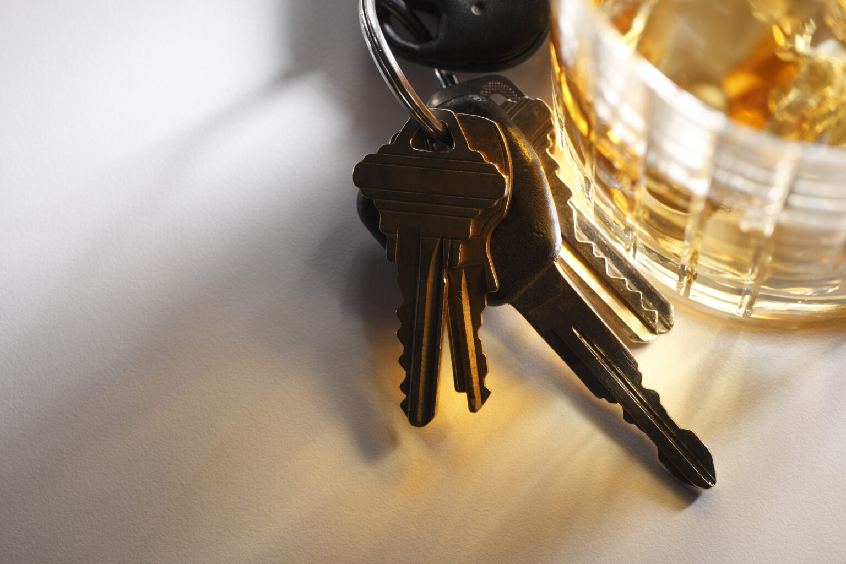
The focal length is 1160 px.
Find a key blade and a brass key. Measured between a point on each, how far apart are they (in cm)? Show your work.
Key blade: pixel (609, 369), depth ≈ 19.5 cm
Brass key: pixel (429, 232), depth ≈ 19.2 cm
Gap in the image plane ≈ 3.8 cm
Depth gap = 19.5 - 19.2 = 0.3 cm
Distance = √(gap in the image plane² + depth gap²) = √(3.8² + 0.3²) = 3.8 cm
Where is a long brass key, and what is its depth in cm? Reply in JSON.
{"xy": [574, 311], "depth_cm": 19.5}
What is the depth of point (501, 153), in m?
0.194
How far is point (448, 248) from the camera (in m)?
0.192
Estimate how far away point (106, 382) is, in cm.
20.8
